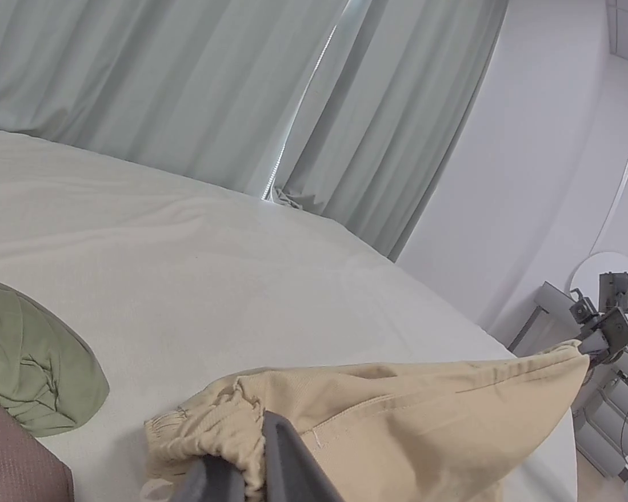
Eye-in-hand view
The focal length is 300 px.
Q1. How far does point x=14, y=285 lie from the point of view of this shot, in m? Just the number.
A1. 0.20

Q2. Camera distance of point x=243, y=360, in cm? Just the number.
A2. 31

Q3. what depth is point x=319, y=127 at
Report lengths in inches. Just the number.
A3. 55

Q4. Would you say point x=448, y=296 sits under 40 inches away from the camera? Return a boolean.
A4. False

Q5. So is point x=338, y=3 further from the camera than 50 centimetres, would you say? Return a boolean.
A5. True

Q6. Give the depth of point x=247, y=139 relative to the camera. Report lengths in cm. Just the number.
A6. 120

